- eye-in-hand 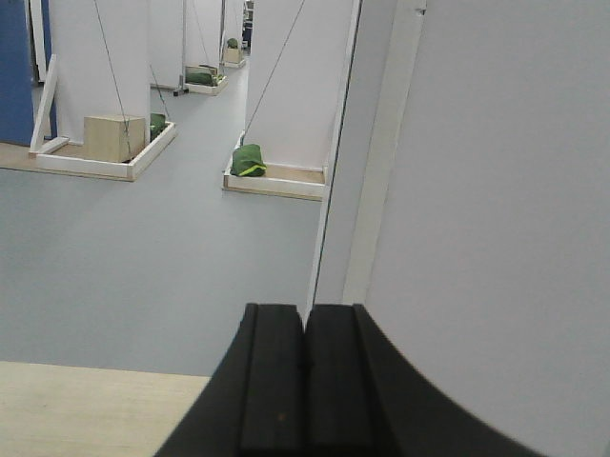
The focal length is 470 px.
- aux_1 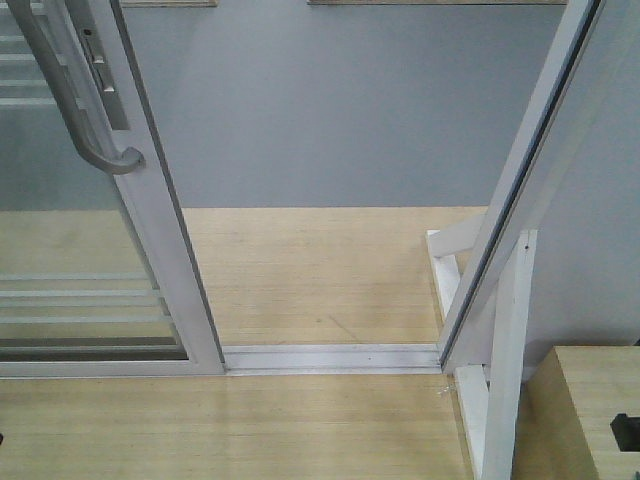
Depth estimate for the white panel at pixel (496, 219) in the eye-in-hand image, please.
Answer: About 53.5 centimetres.
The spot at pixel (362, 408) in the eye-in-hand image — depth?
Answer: About 7.9 centimetres.
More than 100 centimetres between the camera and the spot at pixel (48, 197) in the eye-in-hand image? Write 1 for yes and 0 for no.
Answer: 1
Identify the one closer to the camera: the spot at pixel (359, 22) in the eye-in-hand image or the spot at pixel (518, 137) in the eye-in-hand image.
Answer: The spot at pixel (359, 22) in the eye-in-hand image.
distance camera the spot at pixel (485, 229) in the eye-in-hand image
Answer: About 53.9 centimetres.
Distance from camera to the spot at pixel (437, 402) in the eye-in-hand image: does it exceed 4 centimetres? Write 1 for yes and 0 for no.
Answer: 1
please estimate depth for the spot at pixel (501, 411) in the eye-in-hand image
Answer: About 63.6 centimetres.
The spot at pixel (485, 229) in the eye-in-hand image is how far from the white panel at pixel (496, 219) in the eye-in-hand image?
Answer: About 1.6 centimetres.
